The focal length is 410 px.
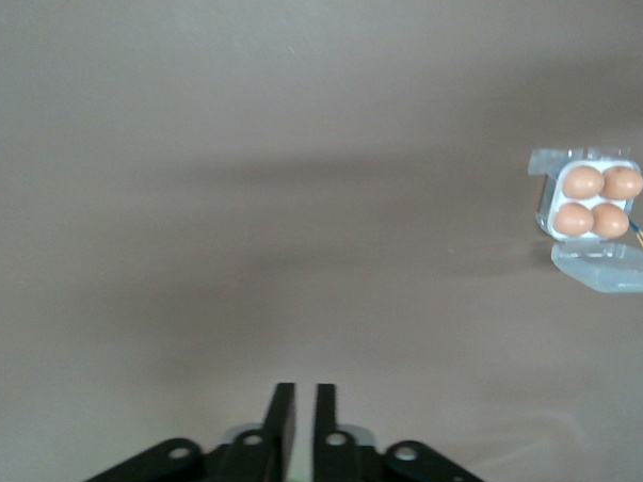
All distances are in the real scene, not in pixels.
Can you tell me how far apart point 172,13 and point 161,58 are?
0.04 metres

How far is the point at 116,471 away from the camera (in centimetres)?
10.1

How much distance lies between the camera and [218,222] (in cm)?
50.3

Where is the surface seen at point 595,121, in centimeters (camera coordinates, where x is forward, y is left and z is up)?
(49.0, -33.1, 14.5)

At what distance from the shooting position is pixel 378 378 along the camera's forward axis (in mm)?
614

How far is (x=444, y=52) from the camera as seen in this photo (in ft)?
1.47

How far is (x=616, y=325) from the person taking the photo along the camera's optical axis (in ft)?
2.02

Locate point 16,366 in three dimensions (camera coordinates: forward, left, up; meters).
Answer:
(0.557, 0.410, -0.169)

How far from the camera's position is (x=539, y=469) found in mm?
734

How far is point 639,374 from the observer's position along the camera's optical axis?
660 mm

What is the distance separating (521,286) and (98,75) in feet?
1.91

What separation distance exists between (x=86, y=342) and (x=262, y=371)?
0.780ft

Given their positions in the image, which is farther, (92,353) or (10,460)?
(10,460)

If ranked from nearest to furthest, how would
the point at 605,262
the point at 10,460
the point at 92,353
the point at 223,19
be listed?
the point at 223,19 < the point at 605,262 < the point at 92,353 < the point at 10,460

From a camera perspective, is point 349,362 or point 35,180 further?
point 349,362

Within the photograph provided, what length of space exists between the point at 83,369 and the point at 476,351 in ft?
1.84

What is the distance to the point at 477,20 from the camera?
439 mm
